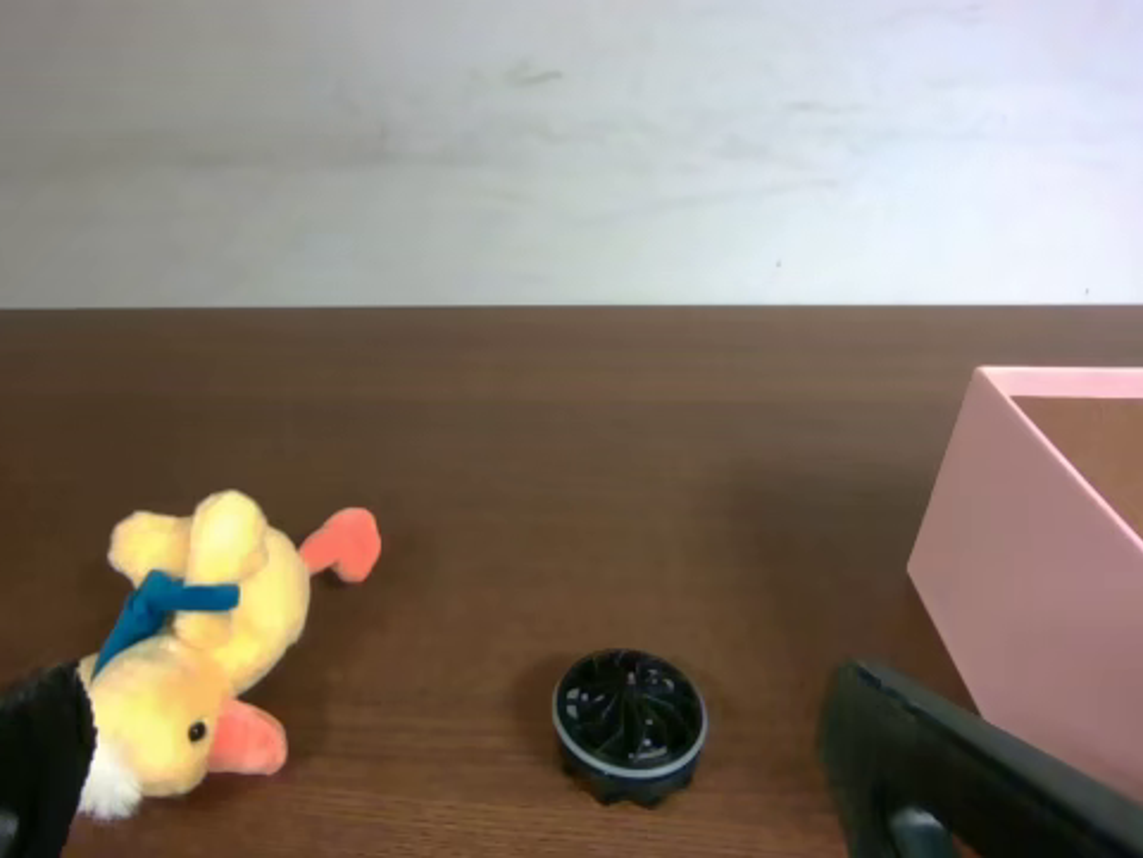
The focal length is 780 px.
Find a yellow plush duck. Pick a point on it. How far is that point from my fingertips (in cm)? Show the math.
Where the fingertips would meet: at (453, 705), depth ≈ 9.5 cm
Yellow plush duck: at (215, 608), depth ≈ 26.7 cm
Forward = object depth − fingertip depth = 26.7 − 9.5 = 17.2 cm
Right of the fingertips ≈ -8.4 cm
Down from the fingertips ≈ 2.8 cm
Straight-line distance = √(forward² + right² + down²) = √(17.2² + (-8.4)² + 2.8²) = 19.3 cm
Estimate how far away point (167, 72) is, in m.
0.568
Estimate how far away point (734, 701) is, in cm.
29.3
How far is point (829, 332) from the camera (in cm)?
55.3
